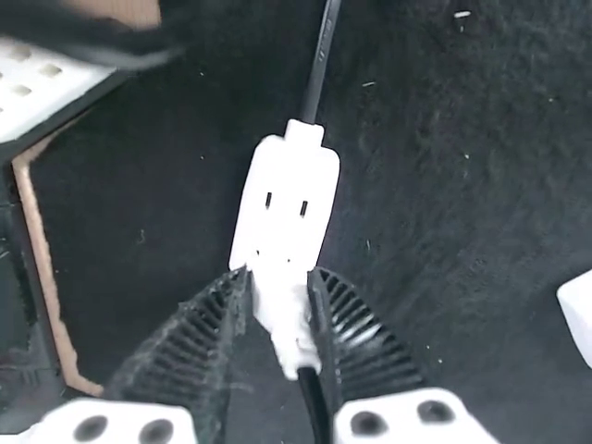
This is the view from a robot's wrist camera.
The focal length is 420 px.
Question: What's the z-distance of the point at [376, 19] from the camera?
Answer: The camera is 12.3 centimetres from the point at [376, 19].

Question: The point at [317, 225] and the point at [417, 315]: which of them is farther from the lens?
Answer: The point at [417, 315], it's more distant.

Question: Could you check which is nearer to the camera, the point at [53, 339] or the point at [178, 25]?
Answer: The point at [178, 25], by the look of it.

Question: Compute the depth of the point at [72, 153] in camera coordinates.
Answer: About 13.7 centimetres from the camera.

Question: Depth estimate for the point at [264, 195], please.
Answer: Approximately 13.2 centimetres.

